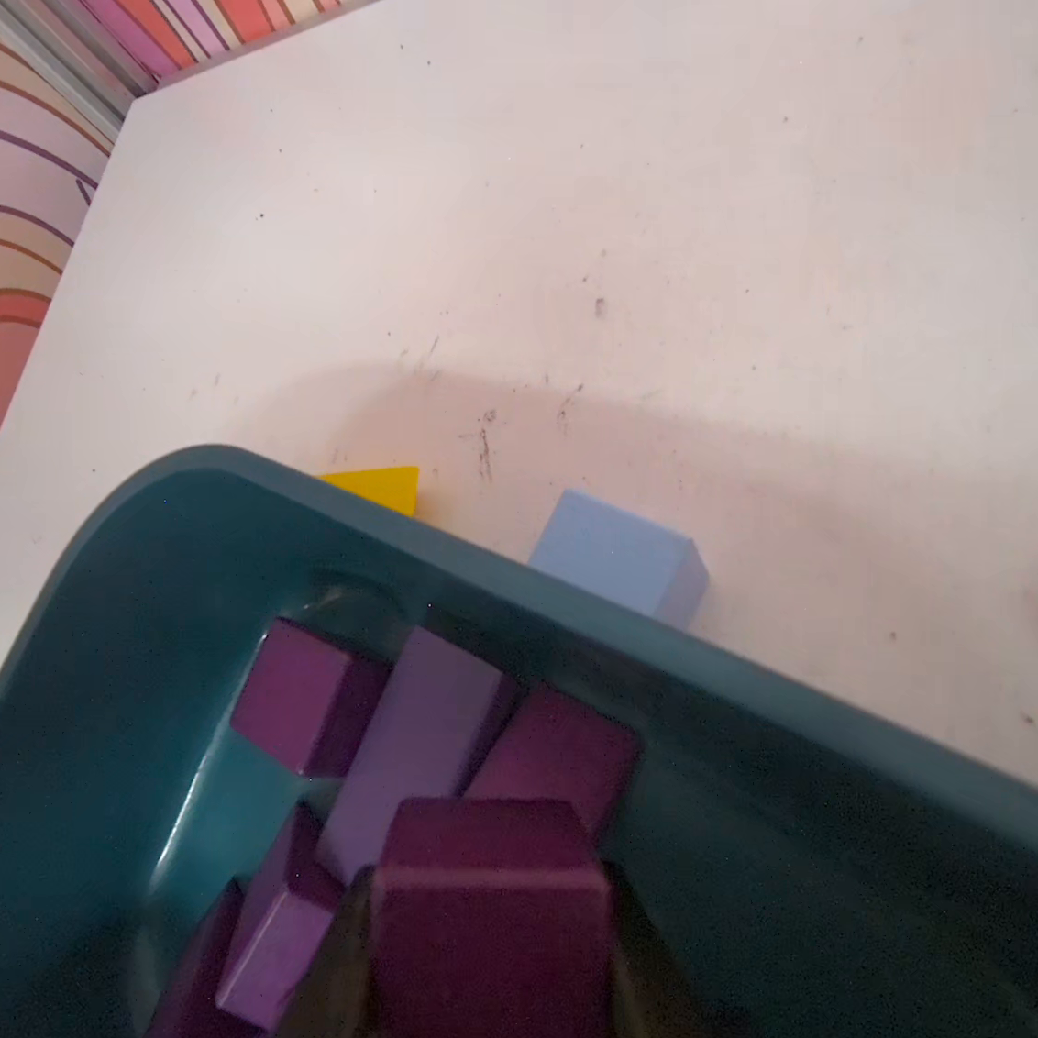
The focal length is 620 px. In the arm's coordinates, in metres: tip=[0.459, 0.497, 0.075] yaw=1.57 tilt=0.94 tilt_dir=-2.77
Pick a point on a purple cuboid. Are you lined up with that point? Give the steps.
Purple cuboid: pixel (493, 903)
Where the gripper would land if lowered vertically: (601, 873)
Error right in the picture ≈ 0.014 m (measured in the arm's xy plane; from this camera angle, the point appears left of the landing spot)
Error up in the picture ≈ 0.003 m
Picture right, in the arm's axes = (cos(yaw), sin(yaw)) = (cos(1.57), sin(1.57)) = (0.001, 1.000)
Picture up, in the arm's axes = (-sin(yaw), cos(yaw)) = (-1.000, 0.001)
Move = error right × picture right + error up × picture up = 0.014 × (0.001, 1.000) + 0.003 × (-1.000, 0.001) = (-0.003, 0.014) m
New position = tip + move = (0.459, 0.497) + (-0.003, 0.014) = (0.456, 0.511) m
Length of the move = √((-0.003)² + 0.014²) = 0.014 m
Lined up (within 0.02 m)? 0.014 < 0.02, so yes
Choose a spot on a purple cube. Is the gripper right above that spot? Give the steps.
Purple cube: pixel (560, 754)
Where the gripper would land if lowered vertically: (601, 873)
Error right in the picture ≈ -0.003 m
Error up in the picture ≈ 0.024 m
Picture right, in the arm's axes = (cos(yaw), sin(yaw)) = (cos(1.57), sin(1.57)) = (0.001, 1.000)
Picture up, in the arm's axes = (-sin(yaw), cos(yaw)) = (-1.000, 0.001)
Move = error right × picture right + error up × picture up = -0.003 × (0.001, 1.000) + 0.024 × (-1.000, 0.001) = (-0.024, -0.003) m
New position = tip + move = (0.459, 0.497) + (-0.024, -0.003) = (0.435, 0.494) m
Length of the move = √((-0.024)² + (-0.003)²) = 0.024 m
Lined up (within 0.02 m)? 0.024 ≥ 0.02, so no
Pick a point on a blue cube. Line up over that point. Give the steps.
Blue cube: pixel (603, 547)
Where the gripper would land if lowered vertically: (601, 873)
Error right in the picture ≈ 0.014 m
Error up in the picture ≈ 0.063 m
Picture right, in the arm's axes = (cos(yaw), sin(yaw)) = (cos(1.57), sin(1.57)) = (0.001, 1.000)
Picture up, in the arm's axes = (-sin(yaw), cos(yaw)) = (-1.000, 0.001)
Move = error right × picture right + error up × picture up = 0.014 × (0.001, 1.000) + 0.063 × (-1.000, 0.001) = (-0.063, 0.014) m
New position = tip + move = (0.459, 0.497) + (-0.063, 0.014) = (0.396, 0.511) m
Length of the move = √((-0.063)² + 0.014²) = 0.065 m
Already lined up (within 0.02 m)? 0.065 ≥ 0.02, so no
